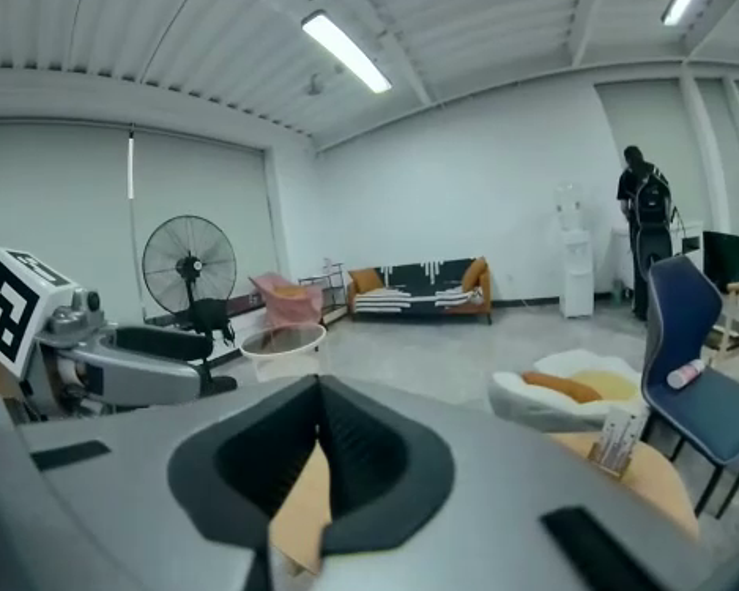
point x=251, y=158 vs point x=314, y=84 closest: point x=314, y=84
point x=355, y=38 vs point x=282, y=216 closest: point x=355, y=38
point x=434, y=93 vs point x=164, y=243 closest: point x=164, y=243
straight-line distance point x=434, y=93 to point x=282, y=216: 2.61 m
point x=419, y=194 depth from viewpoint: 3.05 m
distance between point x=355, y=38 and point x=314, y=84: 0.60 m
